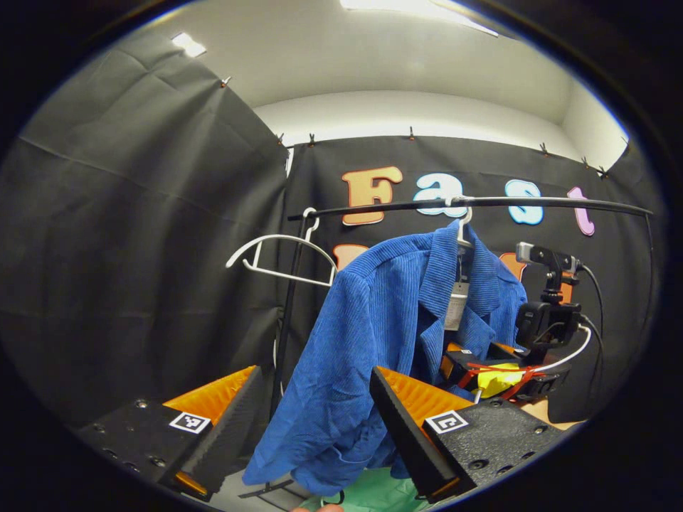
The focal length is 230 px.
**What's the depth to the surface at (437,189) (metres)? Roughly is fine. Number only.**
0.88

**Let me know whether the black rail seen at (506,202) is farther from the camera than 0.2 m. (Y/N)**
Y.

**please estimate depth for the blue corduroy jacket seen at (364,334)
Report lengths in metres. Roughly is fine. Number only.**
0.25

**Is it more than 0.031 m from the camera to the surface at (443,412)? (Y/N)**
Y.

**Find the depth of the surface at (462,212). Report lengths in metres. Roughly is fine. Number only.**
0.83

